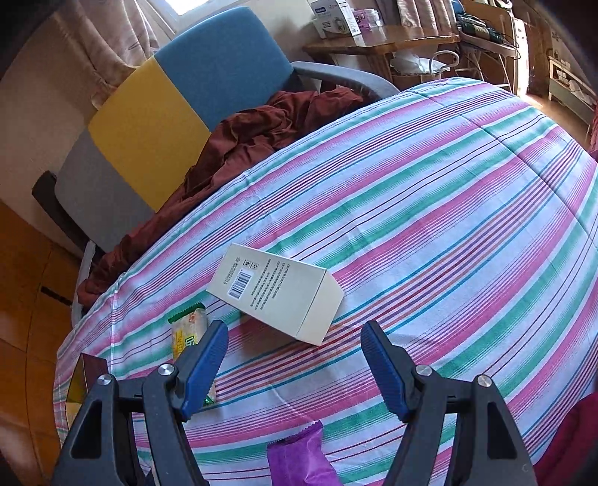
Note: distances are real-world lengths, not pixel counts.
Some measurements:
The Euclidean distance from the point at (x=465, y=270) to the point at (x=380, y=248) measures 0.08 m.
The point at (x=114, y=222) and the point at (x=176, y=395) sit about 1.03 m from each other.
Of the point at (x=176, y=395) and the point at (x=114, y=222), the more remote from the camera is the point at (x=114, y=222).
Looking through the camera, the point at (x=104, y=215) is about 0.72 m away.
The point at (x=104, y=215) and the point at (x=322, y=160) sit about 0.95 m from each other.
The point at (x=465, y=270) lies at roughly 0.15 m from the camera.
The point at (x=380, y=248) has a depth from the camera of 0.19 m.
The nearer to the camera, of the point at (x=322, y=160) and the point at (x=419, y=324), is the point at (x=419, y=324).
